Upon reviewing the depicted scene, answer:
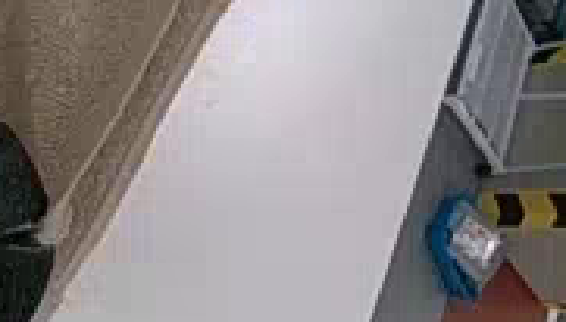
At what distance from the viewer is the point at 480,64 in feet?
7.29

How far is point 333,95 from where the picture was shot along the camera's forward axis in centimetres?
43.6

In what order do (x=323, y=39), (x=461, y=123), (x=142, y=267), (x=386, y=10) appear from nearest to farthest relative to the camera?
(x=142, y=267)
(x=323, y=39)
(x=386, y=10)
(x=461, y=123)

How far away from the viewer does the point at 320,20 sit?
43.0 cm

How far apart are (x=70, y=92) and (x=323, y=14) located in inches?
8.32

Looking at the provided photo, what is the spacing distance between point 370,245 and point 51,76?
0.26 m

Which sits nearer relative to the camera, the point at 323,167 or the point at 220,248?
the point at 220,248

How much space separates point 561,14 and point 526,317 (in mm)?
1178

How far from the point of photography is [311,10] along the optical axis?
0.42 meters

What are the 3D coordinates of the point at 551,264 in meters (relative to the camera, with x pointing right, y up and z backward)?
(0.966, -0.372, -2.413)

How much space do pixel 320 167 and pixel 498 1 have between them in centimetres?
211.0

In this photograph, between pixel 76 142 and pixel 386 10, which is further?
pixel 386 10

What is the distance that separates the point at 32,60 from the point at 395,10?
0.30 meters

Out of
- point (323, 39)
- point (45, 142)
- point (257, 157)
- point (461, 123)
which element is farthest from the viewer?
point (461, 123)

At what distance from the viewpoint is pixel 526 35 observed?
8.222 ft

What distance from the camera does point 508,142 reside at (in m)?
2.38

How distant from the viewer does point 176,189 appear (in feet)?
1.11

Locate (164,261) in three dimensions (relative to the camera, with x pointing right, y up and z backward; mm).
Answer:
(-58, -49, -330)

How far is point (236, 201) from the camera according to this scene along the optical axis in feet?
1.21

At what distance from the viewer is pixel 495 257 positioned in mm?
2109

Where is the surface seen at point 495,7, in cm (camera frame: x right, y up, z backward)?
(70.8, 50.5, -232.7)

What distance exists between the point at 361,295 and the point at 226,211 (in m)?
0.13

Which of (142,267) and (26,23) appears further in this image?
(142,267)
